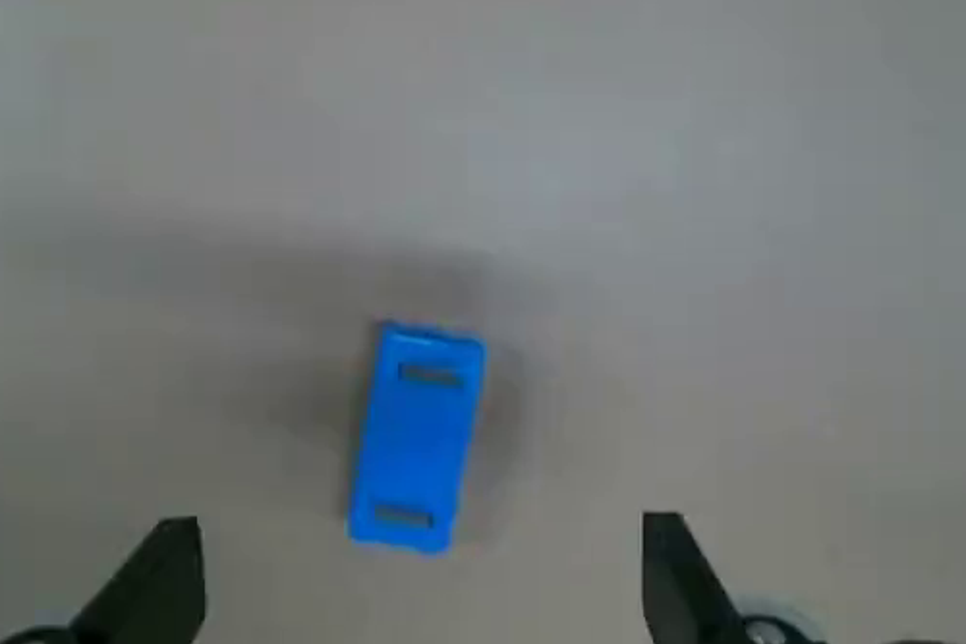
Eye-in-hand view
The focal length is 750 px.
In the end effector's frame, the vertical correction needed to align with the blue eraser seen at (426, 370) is 1.0 inches down.
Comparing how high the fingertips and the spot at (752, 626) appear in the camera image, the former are higher.
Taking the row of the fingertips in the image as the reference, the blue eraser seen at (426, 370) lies above it.
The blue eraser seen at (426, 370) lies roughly 8.5 inches from the fingertips.
